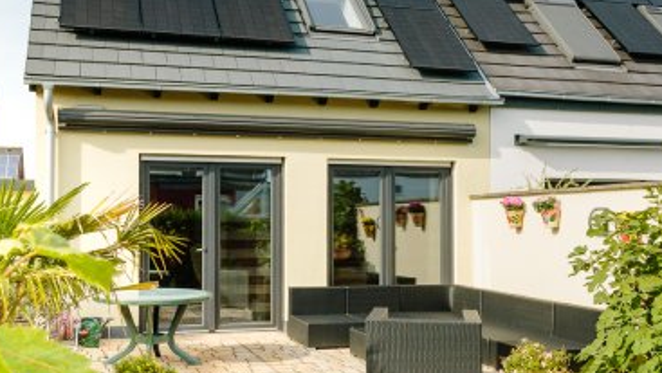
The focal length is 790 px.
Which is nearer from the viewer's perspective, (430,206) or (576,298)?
(576,298)

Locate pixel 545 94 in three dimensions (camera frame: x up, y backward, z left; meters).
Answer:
(1.26, -10.63, -2.93)

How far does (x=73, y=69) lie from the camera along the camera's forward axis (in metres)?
8.87

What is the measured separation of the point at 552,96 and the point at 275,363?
5277mm

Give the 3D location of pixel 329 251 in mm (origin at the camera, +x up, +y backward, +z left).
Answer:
(-808, -10160, 17)

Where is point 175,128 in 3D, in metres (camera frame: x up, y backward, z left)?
(0.70, -9.36, 1.83)

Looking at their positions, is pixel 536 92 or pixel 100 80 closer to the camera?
pixel 100 80

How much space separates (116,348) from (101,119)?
253cm

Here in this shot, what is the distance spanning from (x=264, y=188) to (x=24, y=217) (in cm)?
346

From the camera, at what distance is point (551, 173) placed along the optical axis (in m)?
10.8

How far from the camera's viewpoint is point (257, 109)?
384 inches

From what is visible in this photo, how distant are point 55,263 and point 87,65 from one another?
341 cm

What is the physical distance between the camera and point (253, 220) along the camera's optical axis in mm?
9974

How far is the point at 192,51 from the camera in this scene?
9.63m

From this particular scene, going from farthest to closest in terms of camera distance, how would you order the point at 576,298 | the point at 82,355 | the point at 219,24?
the point at 219,24 > the point at 576,298 > the point at 82,355

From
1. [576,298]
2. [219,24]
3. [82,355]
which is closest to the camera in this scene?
[82,355]

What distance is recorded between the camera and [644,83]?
36.9ft

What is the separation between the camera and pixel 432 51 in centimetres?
1050

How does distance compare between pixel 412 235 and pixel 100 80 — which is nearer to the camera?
pixel 100 80

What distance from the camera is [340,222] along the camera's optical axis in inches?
405

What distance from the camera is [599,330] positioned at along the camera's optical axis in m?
5.97

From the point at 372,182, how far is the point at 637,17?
5487 mm

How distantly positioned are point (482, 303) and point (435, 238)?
1.45 m
